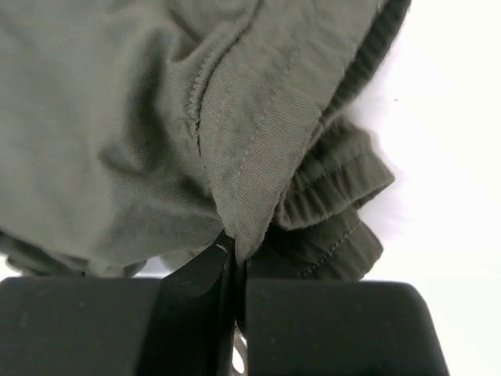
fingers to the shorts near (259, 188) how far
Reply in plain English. I estimate 1.8 inches.
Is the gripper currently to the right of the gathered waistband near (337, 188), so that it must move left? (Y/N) N
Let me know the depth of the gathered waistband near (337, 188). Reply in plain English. That's 5.7 inches.
